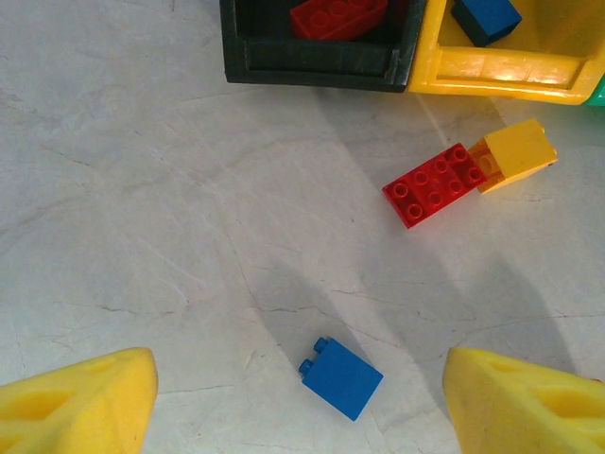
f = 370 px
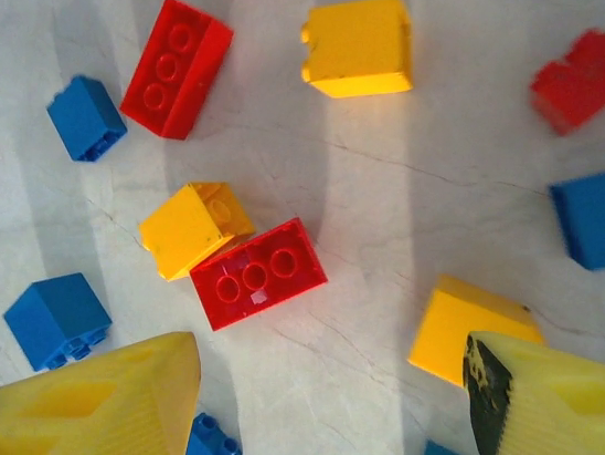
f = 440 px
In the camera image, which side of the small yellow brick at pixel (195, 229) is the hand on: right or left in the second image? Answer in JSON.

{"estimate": "right"}

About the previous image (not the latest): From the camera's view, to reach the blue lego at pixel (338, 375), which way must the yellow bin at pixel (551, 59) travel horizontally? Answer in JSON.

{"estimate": "left"}

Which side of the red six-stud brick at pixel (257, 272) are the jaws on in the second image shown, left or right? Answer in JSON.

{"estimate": "right"}

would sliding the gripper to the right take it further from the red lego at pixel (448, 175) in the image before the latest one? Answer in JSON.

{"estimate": false}

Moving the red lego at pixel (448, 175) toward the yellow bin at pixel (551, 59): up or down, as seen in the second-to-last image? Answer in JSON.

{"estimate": "up"}

